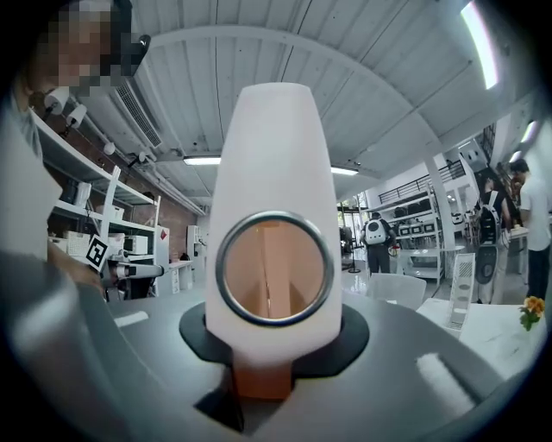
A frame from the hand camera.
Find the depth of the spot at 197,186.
11.8 feet
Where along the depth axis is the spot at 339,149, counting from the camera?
7.6 feet
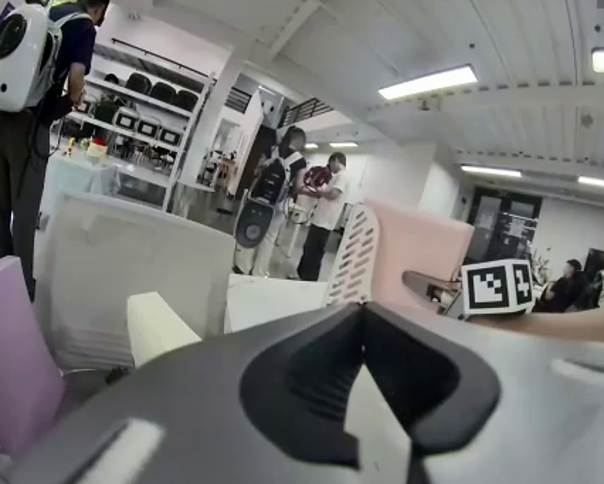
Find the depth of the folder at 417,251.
1.1 feet
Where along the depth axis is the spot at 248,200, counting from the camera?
6.7 feet
